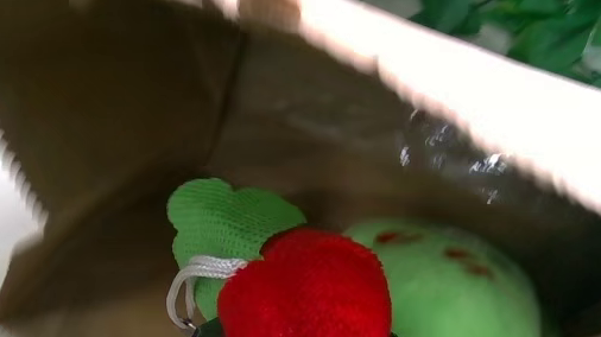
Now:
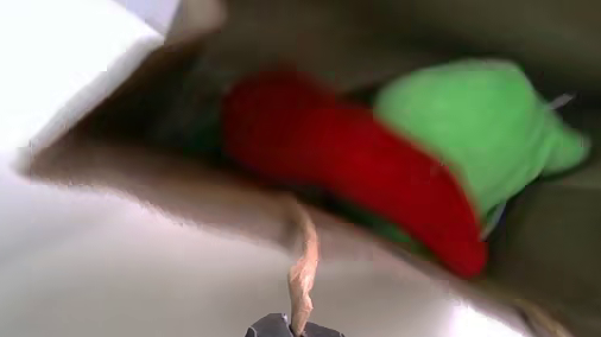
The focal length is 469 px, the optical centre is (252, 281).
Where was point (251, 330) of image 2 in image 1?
on the gripper
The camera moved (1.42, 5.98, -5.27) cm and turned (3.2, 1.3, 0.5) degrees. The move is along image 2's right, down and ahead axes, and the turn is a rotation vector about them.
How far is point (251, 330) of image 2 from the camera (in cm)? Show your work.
Match in image 1: it moves with the camera, so can't triangulate
Depth ≈ 8.2 cm
